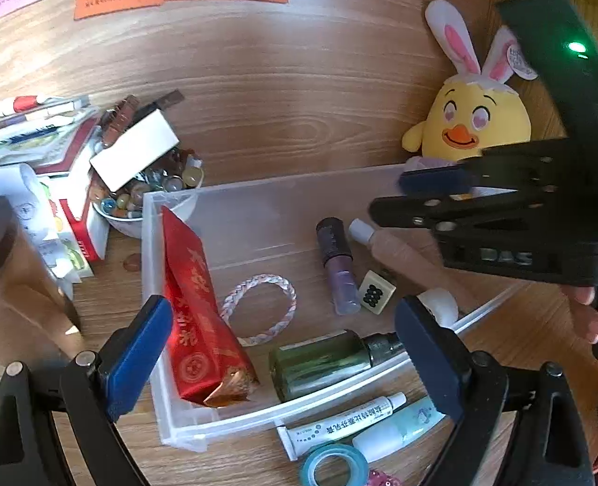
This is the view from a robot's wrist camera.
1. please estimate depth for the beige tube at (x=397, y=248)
Approx. 25.8 centimeters.
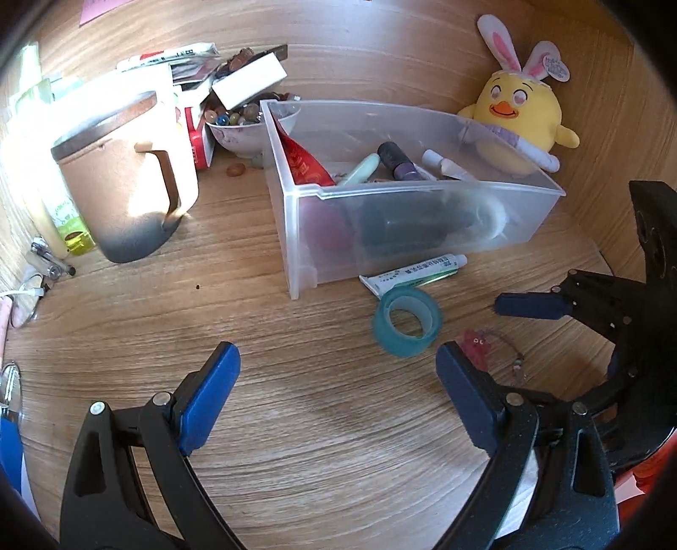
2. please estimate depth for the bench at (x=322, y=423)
Approx. 11.5 centimeters.
